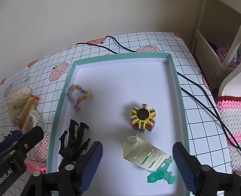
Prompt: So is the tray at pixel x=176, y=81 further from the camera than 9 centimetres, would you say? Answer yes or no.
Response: yes

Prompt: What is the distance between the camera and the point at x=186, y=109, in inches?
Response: approx. 8.1 inches

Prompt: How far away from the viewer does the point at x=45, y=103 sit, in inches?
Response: approx. 10.9 inches

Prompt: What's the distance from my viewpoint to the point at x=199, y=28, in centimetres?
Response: approx. 32.7 centimetres

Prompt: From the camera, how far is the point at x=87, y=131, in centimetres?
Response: approx. 21.4 centimetres

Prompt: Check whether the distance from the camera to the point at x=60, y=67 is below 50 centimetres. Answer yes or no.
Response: yes

